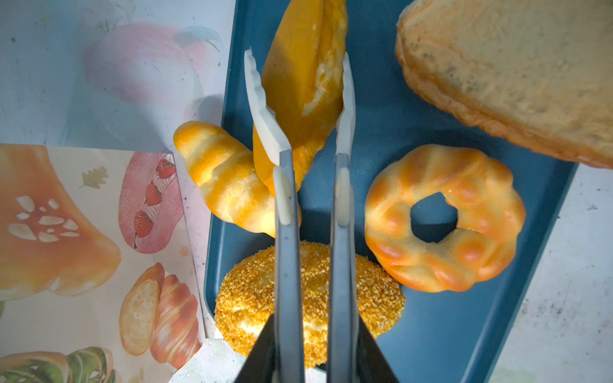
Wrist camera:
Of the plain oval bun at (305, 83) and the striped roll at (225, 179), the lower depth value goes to the plain oval bun.
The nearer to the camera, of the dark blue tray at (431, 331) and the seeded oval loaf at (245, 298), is the seeded oval loaf.
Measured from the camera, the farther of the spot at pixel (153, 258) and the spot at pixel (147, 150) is the spot at pixel (147, 150).
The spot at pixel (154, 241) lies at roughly 0.196 m from the camera.
